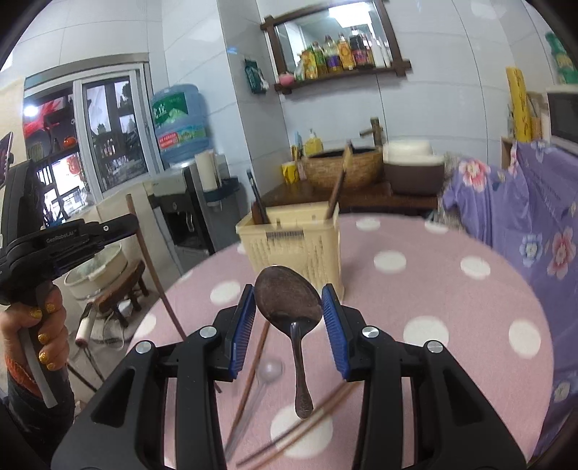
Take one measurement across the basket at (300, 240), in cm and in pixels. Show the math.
Physical span ≈ 13.4 cm
Edges: (248, 256), (339, 250)
Span in the image = √((339 − 248)² + (256 − 250)²) = 91 px
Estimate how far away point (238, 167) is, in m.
1.046
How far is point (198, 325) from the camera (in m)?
0.355
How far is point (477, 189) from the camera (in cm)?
52.3
